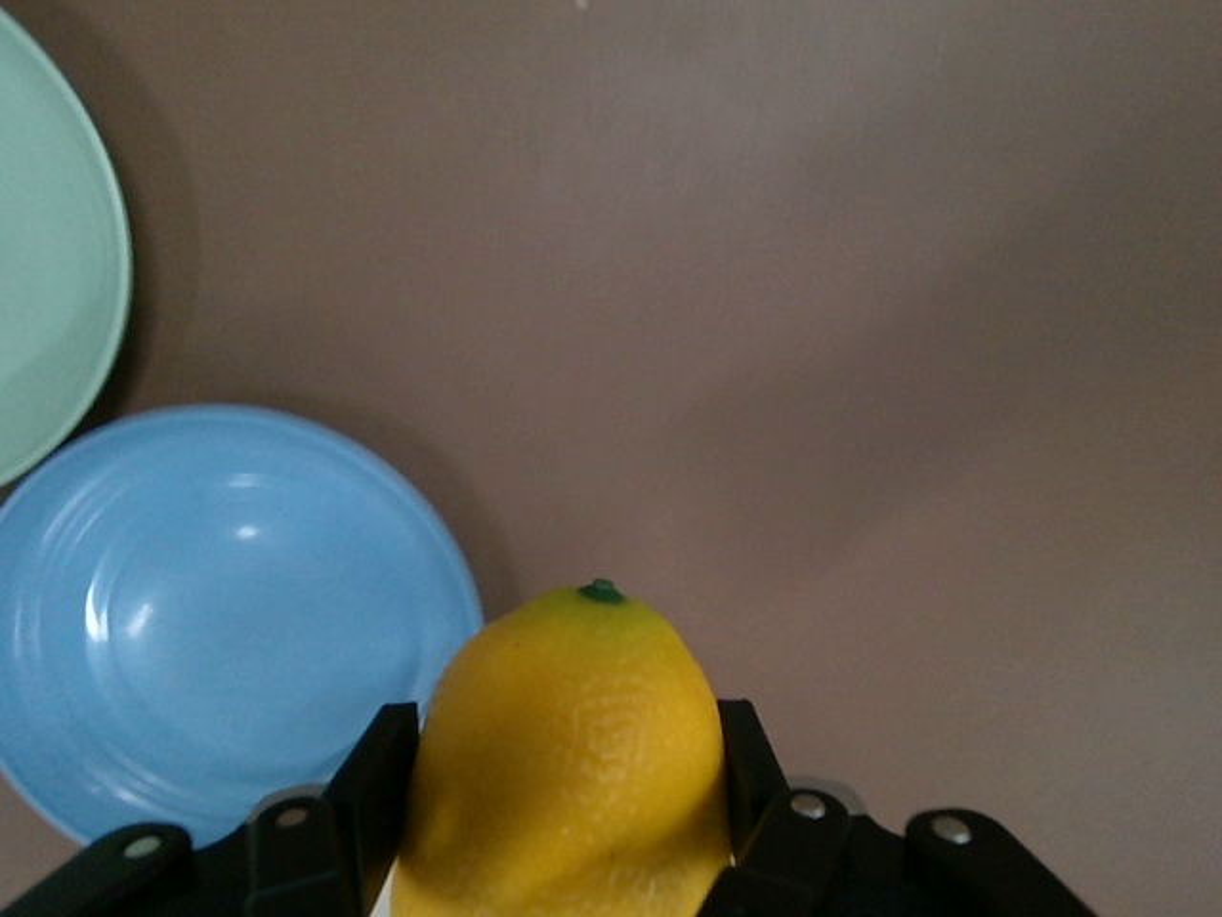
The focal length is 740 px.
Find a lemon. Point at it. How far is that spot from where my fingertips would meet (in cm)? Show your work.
Where the fingertips would meet: at (567, 730), depth ≈ 16.4 cm
Lemon: at (566, 793), depth ≈ 11.5 cm
Forward = object depth - fingertip depth = 11.5 - 16.4 = -4.9 cm
Right of the fingertips ≈ 0.3 cm
Down from the fingertips ≈ -0.8 cm
Straight-line distance = sqrt(forward^2 + right^2 + down^2) = sqrt((-4.9)^2 + 0.3^2 + (-0.8)^2) = 5.0 cm
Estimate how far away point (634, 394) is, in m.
0.30
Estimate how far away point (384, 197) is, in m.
0.29
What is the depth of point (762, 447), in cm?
31.2
